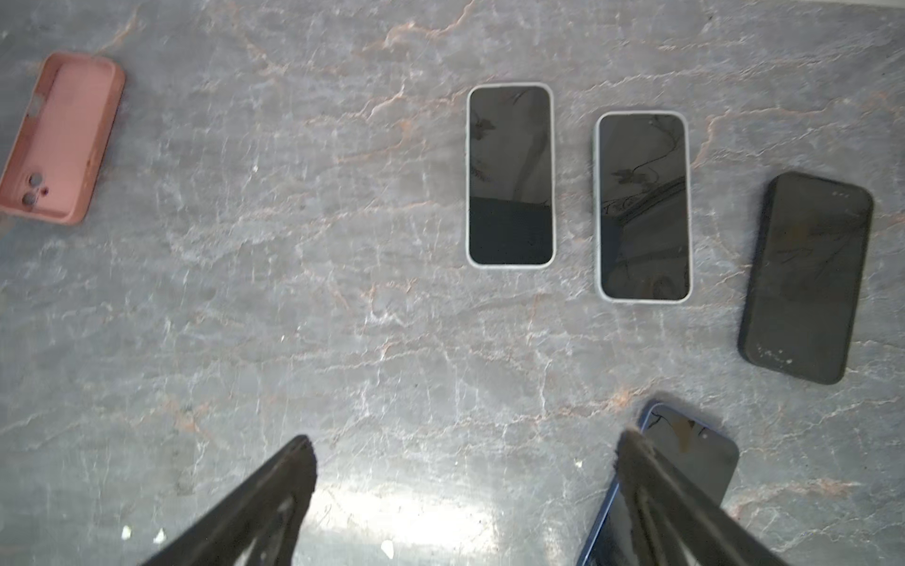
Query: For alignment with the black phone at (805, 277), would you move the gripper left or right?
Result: I'm going with right.
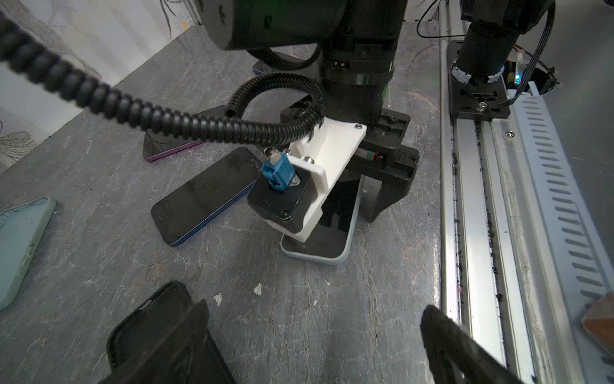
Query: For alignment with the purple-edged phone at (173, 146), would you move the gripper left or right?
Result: I'm going with left.
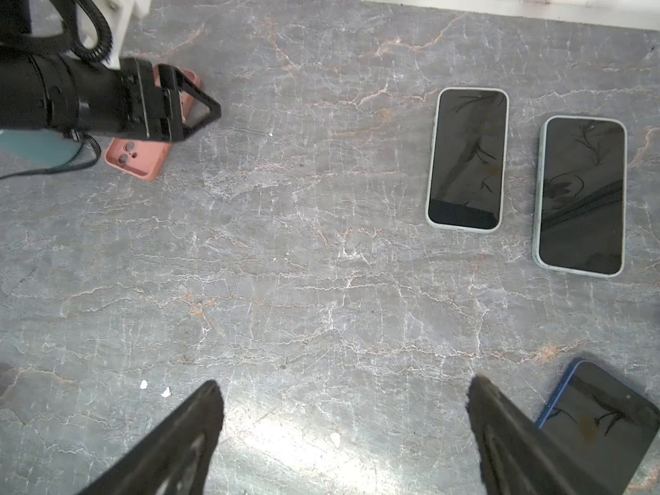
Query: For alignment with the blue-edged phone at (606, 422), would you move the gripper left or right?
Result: I'm going with right.
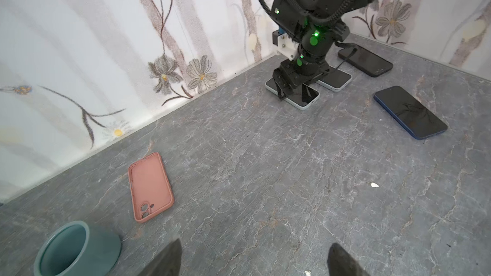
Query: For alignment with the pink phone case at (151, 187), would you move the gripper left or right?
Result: I'm going with left.
